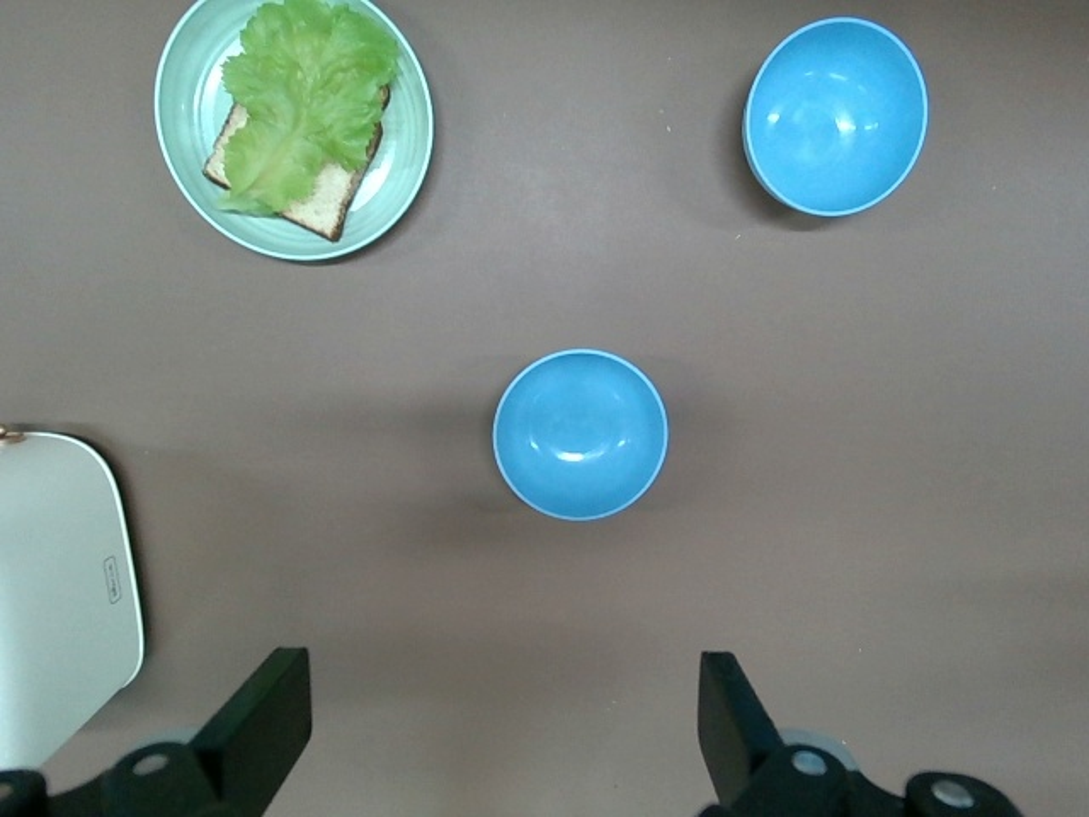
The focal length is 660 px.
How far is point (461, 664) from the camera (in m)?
0.59
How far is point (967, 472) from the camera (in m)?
0.58
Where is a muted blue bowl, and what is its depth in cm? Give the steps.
Pixel: (581, 434)
Edge pixels: (492, 434), (669, 434)
Size in pixels = 669 - 492 = 177 px
Physical size ≈ 13.6 cm
Depth = focal length · physical size / size in pixels = 660 · 13.6 / 177 = 50.7 cm
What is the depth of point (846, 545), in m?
0.59
